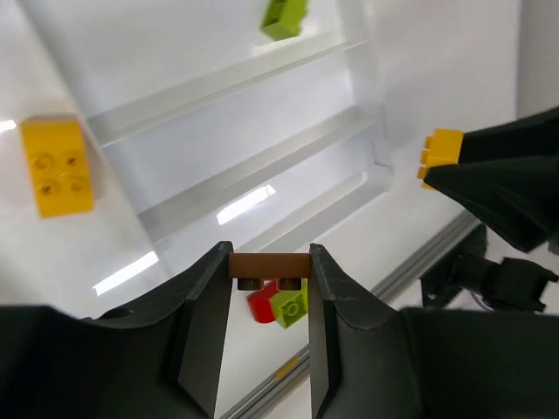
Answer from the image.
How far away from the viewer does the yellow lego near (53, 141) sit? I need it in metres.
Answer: 0.209 m
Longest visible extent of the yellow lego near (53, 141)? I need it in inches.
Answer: 2.4 in
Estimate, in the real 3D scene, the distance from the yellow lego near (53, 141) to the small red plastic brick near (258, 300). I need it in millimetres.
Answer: 237 mm
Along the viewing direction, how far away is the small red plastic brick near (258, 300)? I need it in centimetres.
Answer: 36.3 cm
